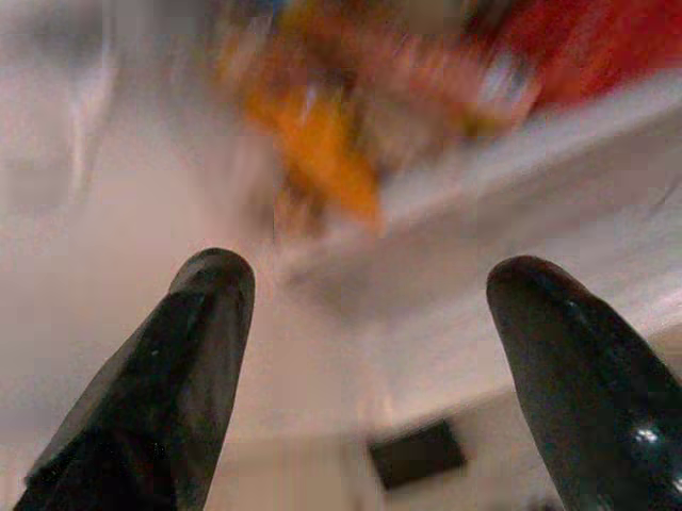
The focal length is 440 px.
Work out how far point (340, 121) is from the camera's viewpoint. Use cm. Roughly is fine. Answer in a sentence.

Point (340, 121) appears at a camera distance of 24 centimeters.

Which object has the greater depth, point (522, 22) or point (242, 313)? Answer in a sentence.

Depth comparison of point (522, 22) and point (242, 313): the farther is point (522, 22).

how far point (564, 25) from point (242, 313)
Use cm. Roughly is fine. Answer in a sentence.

The Euclidean distance from point (564, 25) to point (242, 313) measures 24 centimeters.

